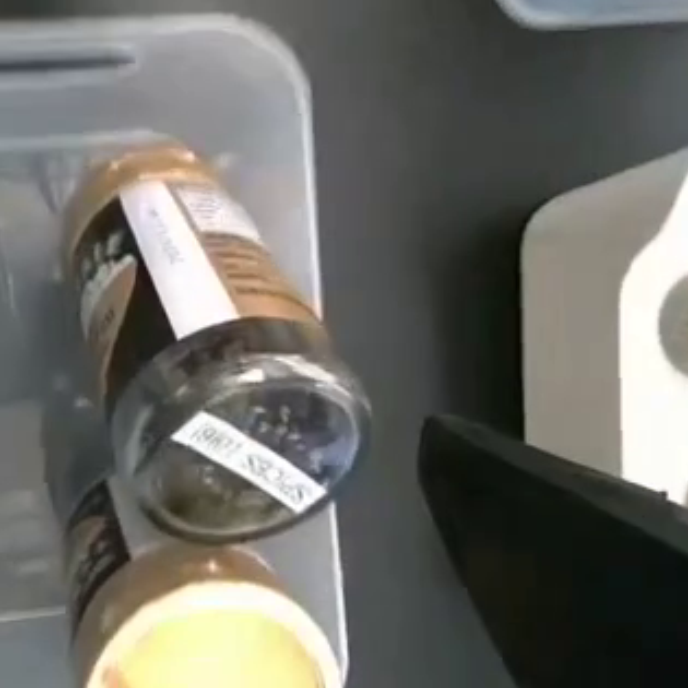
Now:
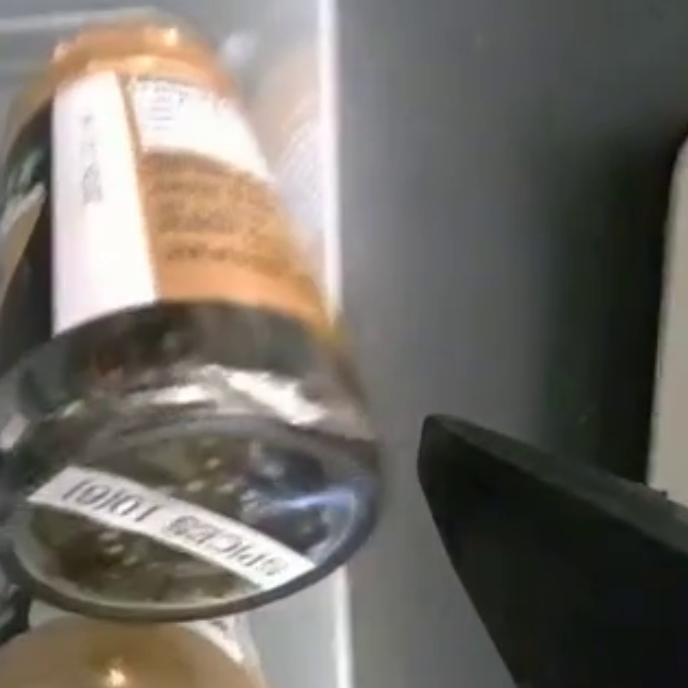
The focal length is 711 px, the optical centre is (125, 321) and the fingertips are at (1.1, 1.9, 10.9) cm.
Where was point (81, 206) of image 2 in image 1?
[169, 266]
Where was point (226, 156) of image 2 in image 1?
[248, 234]
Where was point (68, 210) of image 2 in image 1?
[161, 269]
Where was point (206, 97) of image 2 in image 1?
[224, 196]
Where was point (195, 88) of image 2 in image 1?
[215, 190]
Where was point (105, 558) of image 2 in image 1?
[201, 489]
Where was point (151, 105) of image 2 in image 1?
[196, 203]
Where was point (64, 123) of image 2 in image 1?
[136, 214]
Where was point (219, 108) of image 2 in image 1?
[234, 203]
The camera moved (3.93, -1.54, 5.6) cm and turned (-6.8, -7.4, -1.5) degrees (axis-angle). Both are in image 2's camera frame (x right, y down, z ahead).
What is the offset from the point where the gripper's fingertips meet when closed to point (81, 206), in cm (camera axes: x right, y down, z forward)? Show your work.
Same point in image 1: (169, 266)
Lens distortion: small
Without the rotation = (169, 266) rotated by (6.8, 7.4, 1.5) degrees = (267, 181)
Disparity in x = 267 - 81 = 186 px
Pixels from centre = 267 - 125 = 142 px
Depth = (focal length · move right - pixels from centre · move ahead) / disparity = (711 · 3.93 - 142 · 5.6) / 186 = (2794.23 - 795.2) / 186 = 1999.03 / 186 = 10.7 cm
Right of the camera = (x - centre x) · depth / focal length = (81 - 125) · 10.7 / 711 = -0.7 cm
Down from the camera = (y - centre y) · depth / focal length = (206 - 321) · 10.7 / 711 = -1.7 cm
Offset = (right, down, depth) - fingertips = (-0.7, -1.7, 10.7) - (1.1, 1.9, 10.9) = (-1.8, -3.6, -0.2) cm
Would closing now pinch that exact spot? no
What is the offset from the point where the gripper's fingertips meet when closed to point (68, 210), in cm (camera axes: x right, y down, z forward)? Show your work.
Same point in image 1: (161, 269)
Lens distortion: small
Without the rotation = (161, 269) rotated by (6.8, 7.4, 1.5) degrees = (258, 184)
Disparity in x = 258 - 68 = 190 px
Pixels from centre = 258 - 125 = 133 px
Depth = (focal length · move right - pixels from centre · move ahead) / disparity = (711 · 3.93 - 133 · 5.6) / 190 = (2794.23 - 744.8) / 190 = 2049.43 / 190 = 10.8 cm
Right of the camera = (x - centre x) · depth / focal length = (68 - 125) · 10.8 / 711 = -0.9 cm
Down from the camera = (y - centre y) · depth / focal length = (210 - 321) · 10.8 / 711 = -1.7 cm
Offset = (right, down, depth) - fingertips = (-0.9, -1.7, 10.8) - (1.1, 1.9, 10.9) = (-2.0, -3.6, -0.1) cm
Would closing now pinch that exact spot? no
